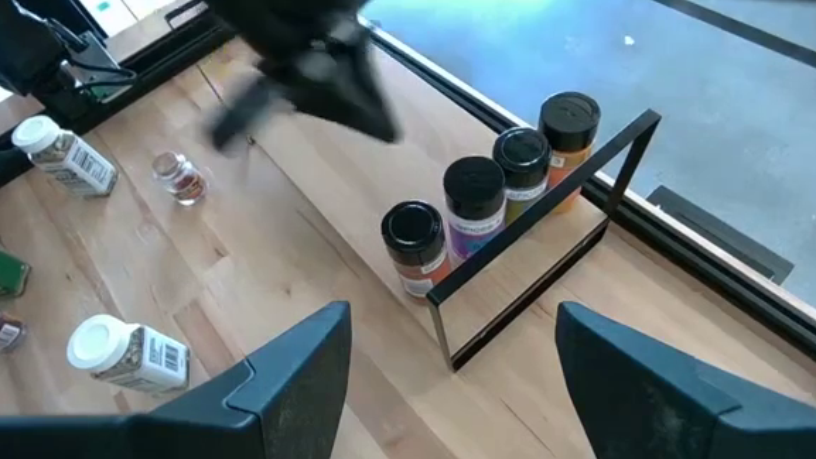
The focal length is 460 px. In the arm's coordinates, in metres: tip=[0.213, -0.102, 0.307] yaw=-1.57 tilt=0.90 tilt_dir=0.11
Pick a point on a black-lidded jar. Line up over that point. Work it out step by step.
Black-lidded jar: at (475, 177)
Spot straight below the gripper: (480, 455)
Gap right in the image ≈ 0.012 m
Gap up in the image ≈ 0.169 m
Image right, in the arm's axes = (cos(yaw), sin(yaw)) = (cos(-1.57), sin(-1.57)) = (0.001, -1.000)
Image up, in the arm's axes = (-sin(yaw), cos(yaw)) = (1.000, 0.001)
Move = gap right * image right + gap up * image up = 0.012 * (0.001, -1.000) + 0.169 * (1.000, 0.001) = (0.169, -0.012) m
Goal = tip + move = (0.213, -0.102) + (0.169, -0.012) = (0.382, -0.114) m
Length of the move = sqrt(0.169^2 + (-0.012)^2) = 0.169 m
Lined up before moving (within 0.02 m)? 0.169 >= 0.02, so no
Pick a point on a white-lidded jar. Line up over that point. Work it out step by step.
White-lidded jar: at (129, 355)
Spot straight below the gripper: (480, 455)
Gap right in the image ≈ -0.285 m
Gap up in the image ≈ 0.071 m
Image right, in the arm's axes = (cos(yaw), sin(yaw)) = (cos(-1.57), sin(-1.57)) = (0.001, -1.000)
Image up, in the arm's axes = (-sin(yaw), cos(yaw)) = (1.000, 0.001)
Move = gap right * image right + gap up * image up = -0.285 * (0.001, -1.000) + 0.071 * (1.000, 0.001) = (0.071, 0.285) m
Goal = tip + move = (0.213, -0.102) + (0.071, 0.285) = (0.284, 0.183) m
Length of the move = sqrt(0.071^2 + 0.285^2) = 0.294 m
Lined up before moving (within 0.02 m)? 0.294 >= 0.02, so no
